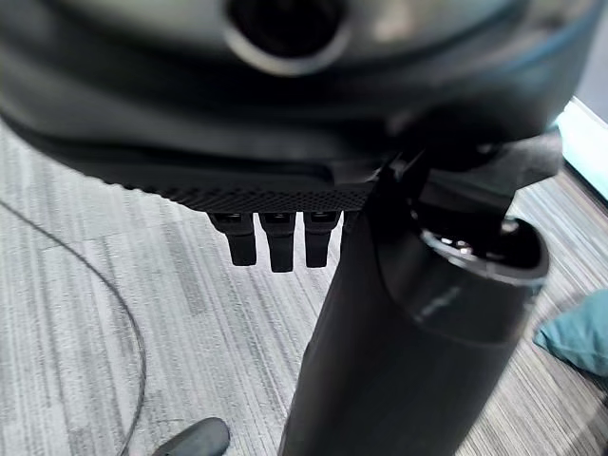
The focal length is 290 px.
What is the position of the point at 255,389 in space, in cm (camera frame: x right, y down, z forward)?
(-11.9, 28.7, 54.8)

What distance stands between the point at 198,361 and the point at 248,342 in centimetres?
9.7

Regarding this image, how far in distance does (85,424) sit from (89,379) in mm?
70

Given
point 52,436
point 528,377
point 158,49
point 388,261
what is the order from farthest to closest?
point 528,377
point 52,436
point 388,261
point 158,49

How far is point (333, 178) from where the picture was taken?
0.214 ft

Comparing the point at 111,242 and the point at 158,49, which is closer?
the point at 158,49

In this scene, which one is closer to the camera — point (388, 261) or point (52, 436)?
point (388, 261)

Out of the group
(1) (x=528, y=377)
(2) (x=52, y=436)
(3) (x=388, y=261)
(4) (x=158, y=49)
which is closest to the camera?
(4) (x=158, y=49)

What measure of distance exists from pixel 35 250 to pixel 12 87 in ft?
2.490

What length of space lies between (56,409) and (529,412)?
923 mm

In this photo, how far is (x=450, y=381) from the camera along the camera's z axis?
6.4 centimetres

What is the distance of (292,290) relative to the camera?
0.649 meters

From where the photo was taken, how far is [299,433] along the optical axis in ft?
0.331

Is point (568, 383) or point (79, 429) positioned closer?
point (79, 429)

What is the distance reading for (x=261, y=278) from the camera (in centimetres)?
64.5

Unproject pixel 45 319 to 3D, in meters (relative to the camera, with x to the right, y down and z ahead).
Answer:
(-0.507, 0.150, 0.531)

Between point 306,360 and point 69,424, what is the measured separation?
0.620 metres

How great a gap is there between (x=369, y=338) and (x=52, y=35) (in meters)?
0.078

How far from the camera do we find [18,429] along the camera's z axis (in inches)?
17.78

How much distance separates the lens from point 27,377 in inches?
19.09

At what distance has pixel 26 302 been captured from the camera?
534 millimetres

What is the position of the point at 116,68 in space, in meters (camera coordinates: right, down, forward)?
(-0.032, -0.027, 0.045)

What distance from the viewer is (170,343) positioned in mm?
551
